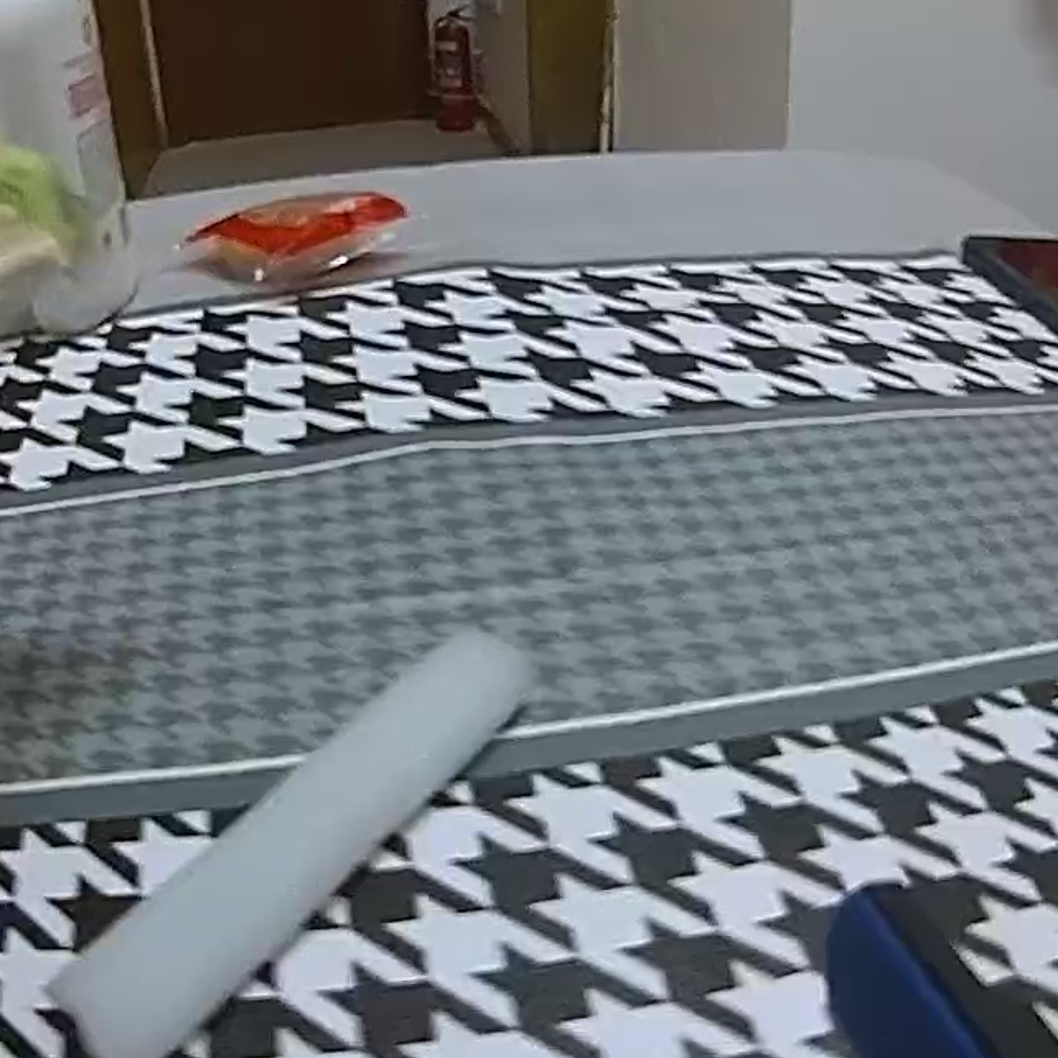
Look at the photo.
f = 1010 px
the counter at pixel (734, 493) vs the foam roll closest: The foam roll.
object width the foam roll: 2.1 centimetres.
